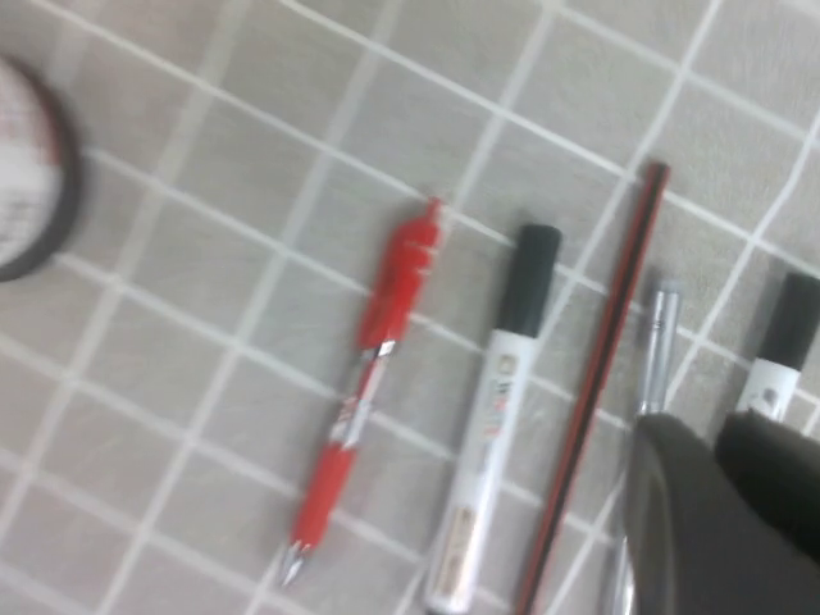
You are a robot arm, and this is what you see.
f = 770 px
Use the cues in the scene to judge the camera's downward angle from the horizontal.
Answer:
86°
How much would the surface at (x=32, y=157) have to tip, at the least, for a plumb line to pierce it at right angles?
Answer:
51°
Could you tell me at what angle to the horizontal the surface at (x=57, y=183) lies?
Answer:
83°
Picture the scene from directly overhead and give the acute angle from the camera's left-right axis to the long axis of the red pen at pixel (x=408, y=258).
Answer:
69°
